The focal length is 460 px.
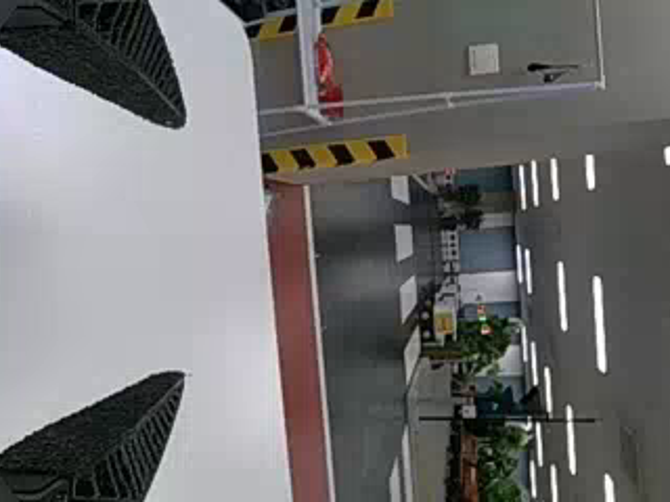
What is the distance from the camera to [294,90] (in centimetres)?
218.5

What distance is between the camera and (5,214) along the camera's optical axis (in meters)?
0.258

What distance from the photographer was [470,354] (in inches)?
353.01

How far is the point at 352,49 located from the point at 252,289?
1.900 meters

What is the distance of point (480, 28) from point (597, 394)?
6136mm

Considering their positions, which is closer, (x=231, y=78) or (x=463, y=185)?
(x=231, y=78)

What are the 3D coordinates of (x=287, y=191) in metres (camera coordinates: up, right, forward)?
(0.379, -0.292, 2.912)

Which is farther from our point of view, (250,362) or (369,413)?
(369,413)

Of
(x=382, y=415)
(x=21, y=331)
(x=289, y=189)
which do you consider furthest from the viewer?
(x=382, y=415)

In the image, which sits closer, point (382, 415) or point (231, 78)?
point (231, 78)

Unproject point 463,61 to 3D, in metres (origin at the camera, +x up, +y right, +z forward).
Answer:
(0.848, 0.577, 1.980)

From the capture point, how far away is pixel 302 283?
3.022 metres

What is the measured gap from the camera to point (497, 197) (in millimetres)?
9711

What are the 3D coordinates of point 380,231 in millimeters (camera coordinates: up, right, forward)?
(249, 576, 5680)

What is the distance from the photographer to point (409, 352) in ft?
23.459

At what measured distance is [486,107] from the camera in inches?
77.11

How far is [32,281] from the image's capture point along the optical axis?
0.271 meters

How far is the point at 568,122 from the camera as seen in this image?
185.5cm

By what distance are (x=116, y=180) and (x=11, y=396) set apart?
0.504 ft

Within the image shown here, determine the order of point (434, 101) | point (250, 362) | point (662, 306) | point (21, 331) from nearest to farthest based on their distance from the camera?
point (21, 331)
point (250, 362)
point (434, 101)
point (662, 306)

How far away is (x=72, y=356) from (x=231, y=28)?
15.45 inches

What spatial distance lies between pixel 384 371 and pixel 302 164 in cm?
356.1

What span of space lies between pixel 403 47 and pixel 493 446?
386.29 inches
